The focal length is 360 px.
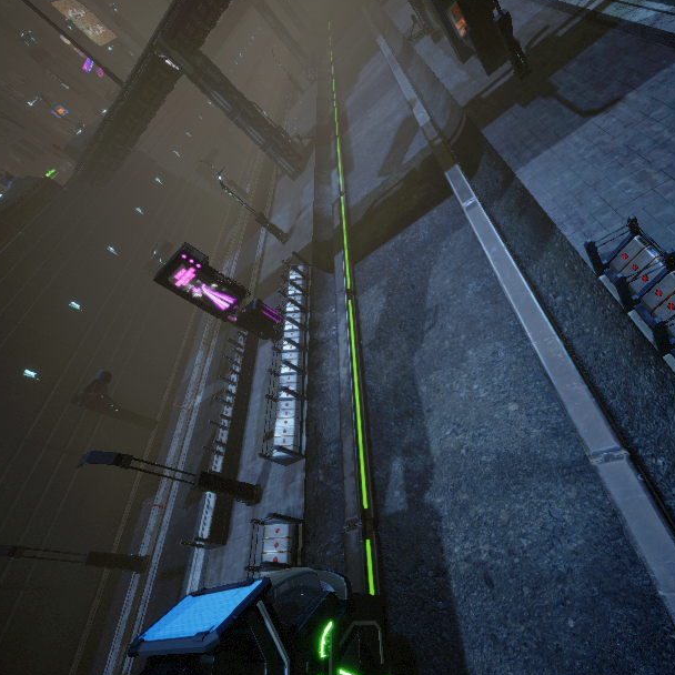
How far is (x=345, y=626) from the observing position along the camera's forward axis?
6.75m

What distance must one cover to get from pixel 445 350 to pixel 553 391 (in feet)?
11.7

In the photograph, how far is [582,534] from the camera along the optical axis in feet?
23.9

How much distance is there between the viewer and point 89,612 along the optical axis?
17.6 metres

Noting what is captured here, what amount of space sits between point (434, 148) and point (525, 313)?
37.7ft

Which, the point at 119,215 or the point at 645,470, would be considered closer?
the point at 645,470

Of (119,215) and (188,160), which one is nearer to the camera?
(119,215)

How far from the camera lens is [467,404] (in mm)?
10381

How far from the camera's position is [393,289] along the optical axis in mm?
15321

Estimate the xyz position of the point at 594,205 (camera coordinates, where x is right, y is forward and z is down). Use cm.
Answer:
(694, 938, -356)

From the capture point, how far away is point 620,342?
26.2 ft

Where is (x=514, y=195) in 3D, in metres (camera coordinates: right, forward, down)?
(6.27, 12.33, -5.01)

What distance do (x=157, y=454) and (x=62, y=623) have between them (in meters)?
7.92

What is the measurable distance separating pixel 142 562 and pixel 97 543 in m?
5.23

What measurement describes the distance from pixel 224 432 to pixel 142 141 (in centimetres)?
3412

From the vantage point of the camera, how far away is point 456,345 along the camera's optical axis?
11642 mm

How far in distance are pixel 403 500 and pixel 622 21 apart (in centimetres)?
1774

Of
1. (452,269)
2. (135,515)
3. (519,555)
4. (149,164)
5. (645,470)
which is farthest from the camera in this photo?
(149,164)

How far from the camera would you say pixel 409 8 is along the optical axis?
31227mm

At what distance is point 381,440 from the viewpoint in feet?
39.1

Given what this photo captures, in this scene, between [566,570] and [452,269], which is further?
[452,269]

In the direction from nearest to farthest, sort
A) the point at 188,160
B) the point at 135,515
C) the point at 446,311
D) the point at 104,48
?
1. the point at 446,311
2. the point at 135,515
3. the point at 188,160
4. the point at 104,48

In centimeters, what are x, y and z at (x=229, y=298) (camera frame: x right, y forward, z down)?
(-478, 1582, -177)
